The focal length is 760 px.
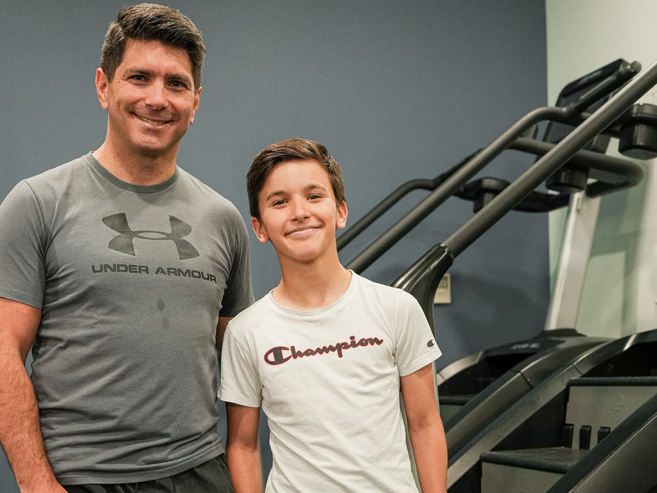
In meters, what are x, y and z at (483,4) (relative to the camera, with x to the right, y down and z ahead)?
(0.76, -1.18, 3.74)

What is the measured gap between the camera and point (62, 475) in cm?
120

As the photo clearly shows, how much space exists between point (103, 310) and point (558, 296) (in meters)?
2.32

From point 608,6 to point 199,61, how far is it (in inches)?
105

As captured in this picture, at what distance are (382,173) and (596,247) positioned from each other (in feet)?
3.43

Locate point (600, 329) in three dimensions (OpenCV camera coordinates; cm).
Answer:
(123, 38, 348)

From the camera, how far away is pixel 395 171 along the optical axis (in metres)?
3.55

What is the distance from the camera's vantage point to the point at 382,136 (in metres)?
3.54

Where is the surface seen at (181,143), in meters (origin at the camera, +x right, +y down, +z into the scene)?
(-0.62, -0.44, 3.18)

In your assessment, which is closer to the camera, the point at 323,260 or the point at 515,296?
the point at 323,260

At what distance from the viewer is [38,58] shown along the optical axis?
9.94 feet

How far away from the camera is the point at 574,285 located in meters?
3.16

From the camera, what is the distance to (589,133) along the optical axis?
223 centimetres

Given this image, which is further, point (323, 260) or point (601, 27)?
point (601, 27)

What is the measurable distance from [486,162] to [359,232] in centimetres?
70

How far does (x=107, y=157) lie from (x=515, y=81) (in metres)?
2.84

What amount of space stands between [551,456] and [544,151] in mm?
1120

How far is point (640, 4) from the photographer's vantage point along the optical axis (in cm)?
329

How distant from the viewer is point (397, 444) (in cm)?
134

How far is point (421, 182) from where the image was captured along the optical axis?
3221 millimetres

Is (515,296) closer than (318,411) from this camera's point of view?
No
